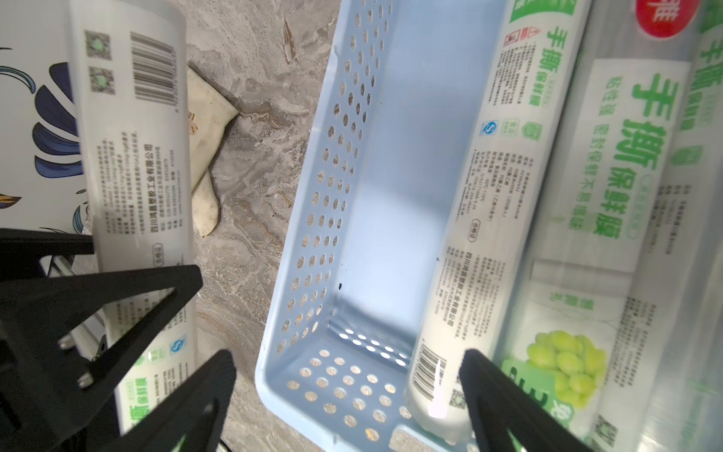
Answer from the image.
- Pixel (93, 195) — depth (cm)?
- 12.8 centimetres.
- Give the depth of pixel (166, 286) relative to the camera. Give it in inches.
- 5.5 inches.
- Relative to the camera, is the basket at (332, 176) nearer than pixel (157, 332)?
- Nope.
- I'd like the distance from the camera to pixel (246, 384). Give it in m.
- 0.277 metres.
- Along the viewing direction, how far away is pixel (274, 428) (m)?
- 0.261 metres.
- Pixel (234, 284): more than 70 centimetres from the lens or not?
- Nope.
